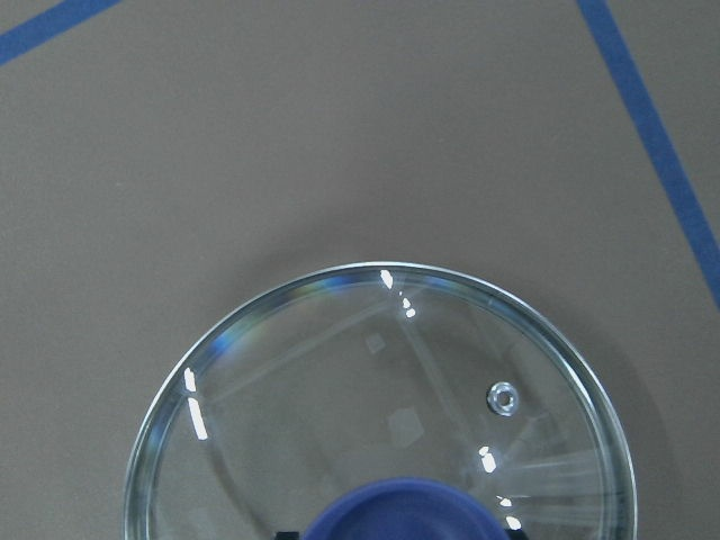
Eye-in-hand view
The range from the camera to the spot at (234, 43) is 7.7 inches.
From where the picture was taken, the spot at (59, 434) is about 8.2 inches away.
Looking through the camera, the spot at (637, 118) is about 7.9 inches away.
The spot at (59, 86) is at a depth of 7.7 inches.
